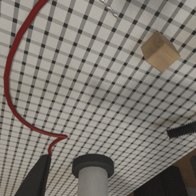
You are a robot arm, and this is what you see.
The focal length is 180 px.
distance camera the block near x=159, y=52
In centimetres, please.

18.2 centimetres

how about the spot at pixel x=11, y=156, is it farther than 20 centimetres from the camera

yes

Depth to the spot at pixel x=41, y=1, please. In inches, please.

6.9 inches

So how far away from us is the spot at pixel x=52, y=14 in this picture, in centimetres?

18.9 centimetres

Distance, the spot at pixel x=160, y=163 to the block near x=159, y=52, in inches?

11.8 inches

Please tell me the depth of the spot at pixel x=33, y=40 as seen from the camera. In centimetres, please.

20.8 centimetres

